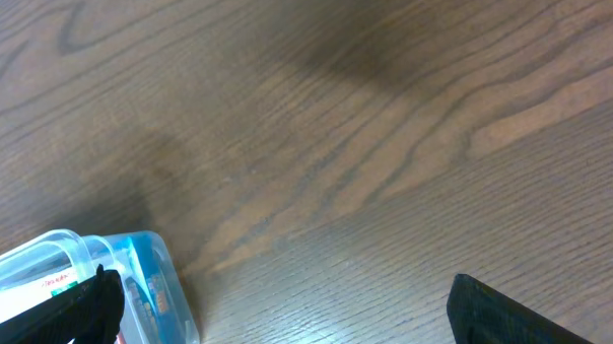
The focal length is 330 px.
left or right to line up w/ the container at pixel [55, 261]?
left

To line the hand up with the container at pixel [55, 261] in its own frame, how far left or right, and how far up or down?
left 155mm / down 71mm

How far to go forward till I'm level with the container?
103mm

